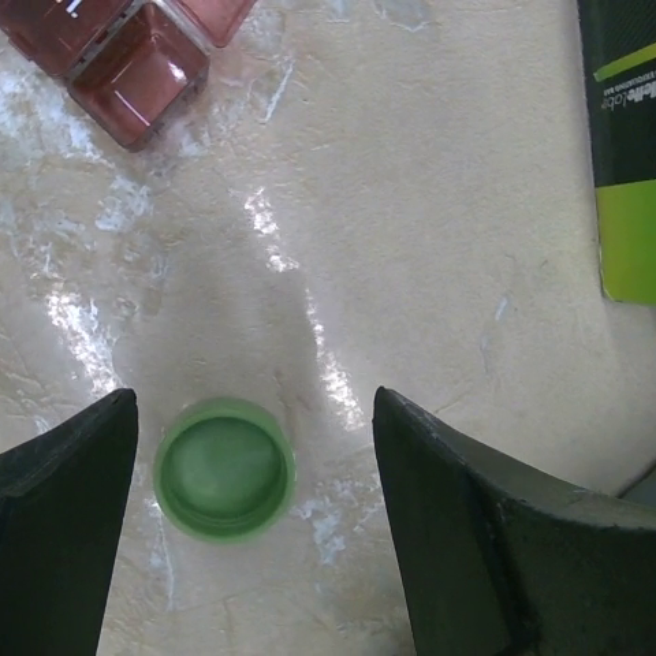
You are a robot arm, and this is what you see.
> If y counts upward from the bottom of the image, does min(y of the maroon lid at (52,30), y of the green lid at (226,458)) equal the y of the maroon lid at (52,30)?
no
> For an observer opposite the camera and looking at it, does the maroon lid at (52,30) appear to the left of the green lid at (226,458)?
no
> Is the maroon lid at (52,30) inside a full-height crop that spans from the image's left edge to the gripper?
yes
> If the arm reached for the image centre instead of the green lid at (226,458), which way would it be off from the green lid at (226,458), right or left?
right
